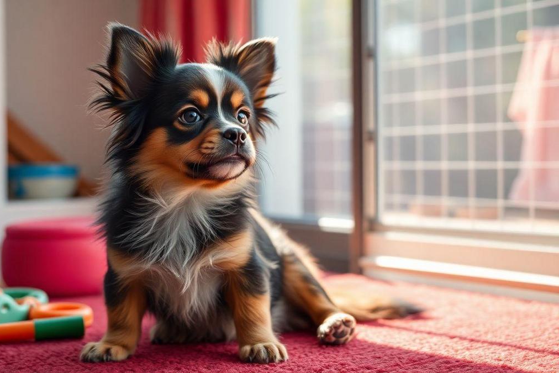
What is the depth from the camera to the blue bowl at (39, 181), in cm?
355.9
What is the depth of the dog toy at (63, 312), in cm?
201.6
